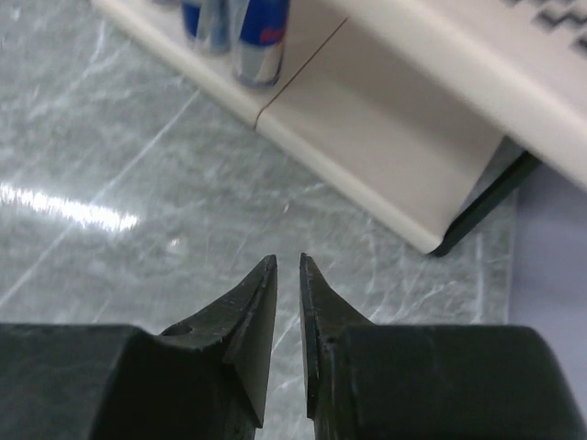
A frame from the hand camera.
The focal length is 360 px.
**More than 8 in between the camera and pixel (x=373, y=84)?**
yes

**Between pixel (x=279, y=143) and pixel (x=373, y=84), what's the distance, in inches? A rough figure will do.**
5

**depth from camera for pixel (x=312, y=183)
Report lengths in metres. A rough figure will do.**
0.39

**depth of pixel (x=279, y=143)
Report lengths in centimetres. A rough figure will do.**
39

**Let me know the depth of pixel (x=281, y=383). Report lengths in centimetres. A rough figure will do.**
34

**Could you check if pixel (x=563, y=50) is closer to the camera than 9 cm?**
no

